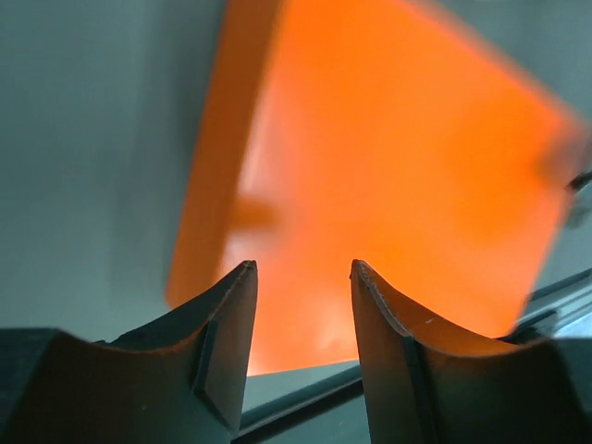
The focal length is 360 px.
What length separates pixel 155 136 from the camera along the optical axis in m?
0.189

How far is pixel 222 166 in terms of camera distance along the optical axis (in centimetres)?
16.7

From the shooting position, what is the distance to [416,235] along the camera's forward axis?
8.76 inches

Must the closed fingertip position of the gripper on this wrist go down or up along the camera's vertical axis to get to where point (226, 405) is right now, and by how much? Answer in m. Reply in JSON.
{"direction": "down", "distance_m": 0.028}

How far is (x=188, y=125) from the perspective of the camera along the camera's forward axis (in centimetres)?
19.6

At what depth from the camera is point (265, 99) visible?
14.4 centimetres

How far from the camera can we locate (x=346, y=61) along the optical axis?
157mm

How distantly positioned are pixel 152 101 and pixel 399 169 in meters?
0.134

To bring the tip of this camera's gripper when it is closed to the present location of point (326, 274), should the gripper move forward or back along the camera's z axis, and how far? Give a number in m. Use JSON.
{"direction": "forward", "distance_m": 0.043}

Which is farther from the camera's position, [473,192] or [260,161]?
[473,192]

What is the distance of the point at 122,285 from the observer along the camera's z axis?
0.204 metres

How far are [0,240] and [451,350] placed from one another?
0.198 metres

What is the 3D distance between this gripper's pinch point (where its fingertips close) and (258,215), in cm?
3.1

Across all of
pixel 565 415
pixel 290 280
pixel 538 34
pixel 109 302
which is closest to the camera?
pixel 565 415

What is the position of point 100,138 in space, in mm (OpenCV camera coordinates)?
(-98, -41, 176)

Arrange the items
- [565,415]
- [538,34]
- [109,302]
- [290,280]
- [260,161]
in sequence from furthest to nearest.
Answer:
1. [538,34]
2. [109,302]
3. [290,280]
4. [260,161]
5. [565,415]

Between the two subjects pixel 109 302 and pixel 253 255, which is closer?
pixel 253 255

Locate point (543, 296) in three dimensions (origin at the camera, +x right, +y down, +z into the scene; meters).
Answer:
(0.374, 0.114, 0.551)

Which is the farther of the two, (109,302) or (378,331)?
(109,302)

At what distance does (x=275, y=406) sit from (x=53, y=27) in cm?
30.6

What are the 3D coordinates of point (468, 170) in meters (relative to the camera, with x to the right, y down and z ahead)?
(0.108, -0.033, 0.231)

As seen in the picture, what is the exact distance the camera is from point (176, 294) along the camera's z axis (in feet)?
0.673

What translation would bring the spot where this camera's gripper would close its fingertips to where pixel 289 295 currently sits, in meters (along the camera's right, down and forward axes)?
(-0.007, 0.018, 0.034)

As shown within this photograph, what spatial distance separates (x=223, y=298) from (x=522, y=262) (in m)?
0.306

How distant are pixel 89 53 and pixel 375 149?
0.464 ft

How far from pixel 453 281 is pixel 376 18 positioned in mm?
187

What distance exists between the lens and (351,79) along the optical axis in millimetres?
162
